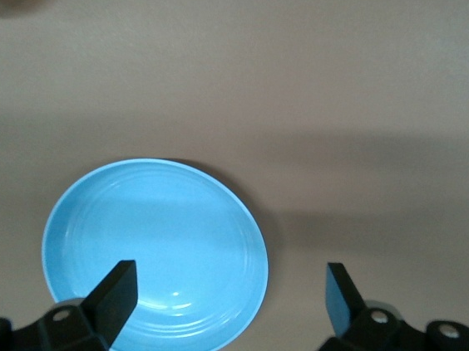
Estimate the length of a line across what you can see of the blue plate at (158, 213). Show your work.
True size: about 19.8 cm
Edges: (42, 254), (266, 254)
Size in the image = 266 - 42 = 224 px
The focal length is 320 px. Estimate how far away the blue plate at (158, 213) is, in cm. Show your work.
Distance from the camera = focal length * true size / size in the image = 320 * 19.8 / 224 = 28.3 cm
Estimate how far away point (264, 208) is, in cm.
29.2
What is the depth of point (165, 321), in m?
0.31
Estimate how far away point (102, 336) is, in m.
0.12
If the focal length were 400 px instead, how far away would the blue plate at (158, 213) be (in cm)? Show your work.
Distance from the camera = focal length * true size / size in the image = 400 * 19.8 / 224 = 35.4 cm
